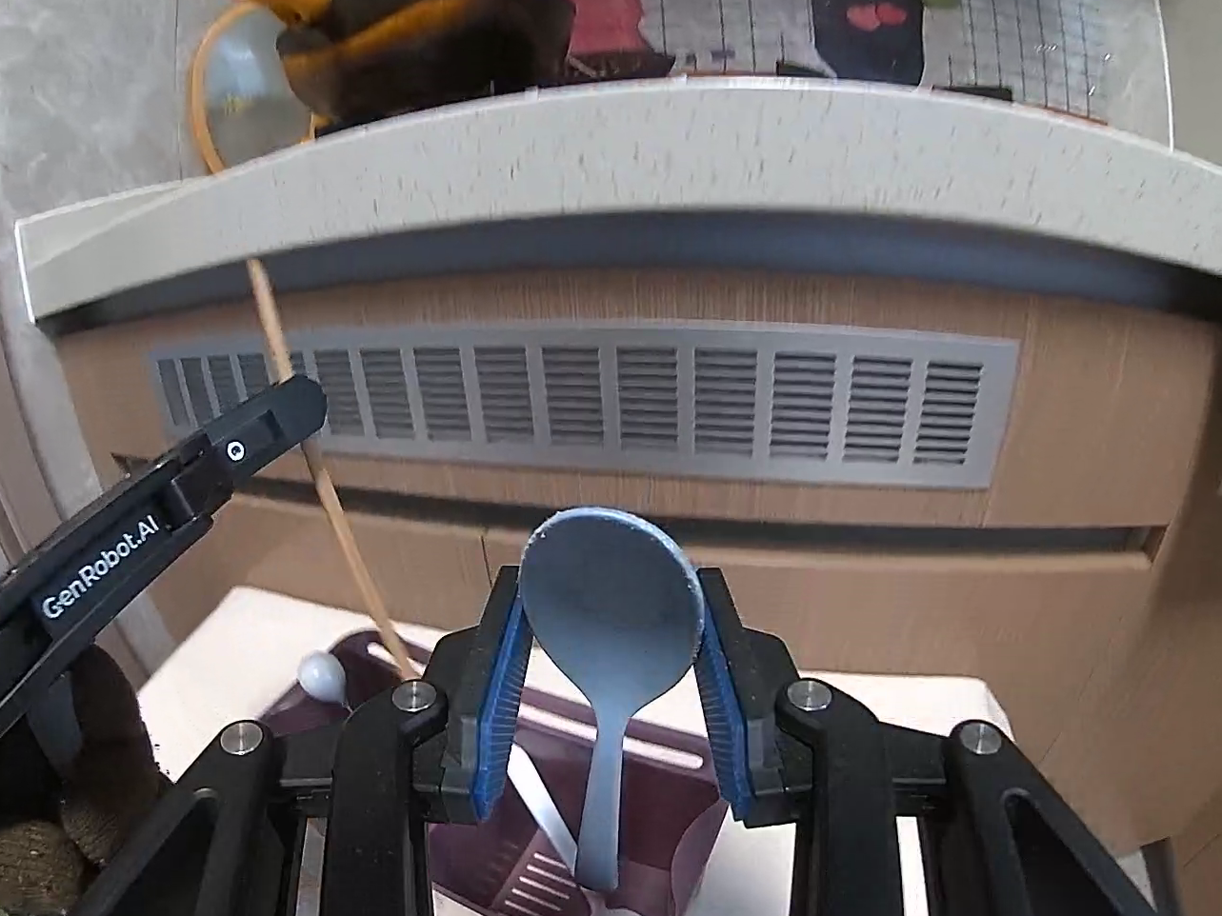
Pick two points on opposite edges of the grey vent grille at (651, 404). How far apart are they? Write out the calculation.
Actual span ≈ 7.8 cm
Edge pixels: (649, 473), (655, 322)
Span in the image = sqrt((655 - 649)^2 + (473 - 322)^2) = 151 px
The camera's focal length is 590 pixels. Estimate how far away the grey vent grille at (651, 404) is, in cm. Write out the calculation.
Distance = focal length * actual span / span in the image = 590 * 7.8 / 151 = 30.5 cm
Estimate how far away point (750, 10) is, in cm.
62.6
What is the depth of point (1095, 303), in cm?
20.9
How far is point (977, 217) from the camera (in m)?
0.192
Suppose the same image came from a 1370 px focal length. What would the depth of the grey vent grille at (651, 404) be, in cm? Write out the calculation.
Distance = focal length * actual span / span in the image = 1370 * 7.8 / 151 = 70.8 cm
